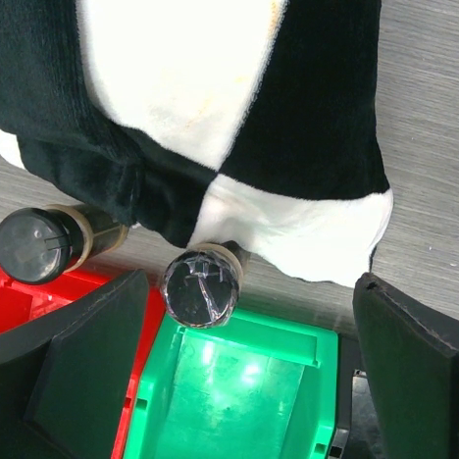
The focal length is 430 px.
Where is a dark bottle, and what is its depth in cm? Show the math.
Position in the image: (47, 238)
Opposite edges: (43, 209), (74, 268)
Size in the image = √((74 − 43)² + (268 − 209)²) = 67 px
Real size ≈ 3.6 cm
Distance from the camera = focal length × real size ÷ size in the image = 430 × 3.6 ÷ 67 = 23.1 cm
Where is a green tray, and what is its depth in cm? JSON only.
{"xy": [234, 397], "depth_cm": 33.5}
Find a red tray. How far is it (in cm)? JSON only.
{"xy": [7, 302], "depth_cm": 29.4}
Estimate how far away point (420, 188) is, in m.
0.313
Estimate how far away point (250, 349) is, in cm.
28.6
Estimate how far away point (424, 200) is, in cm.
31.4
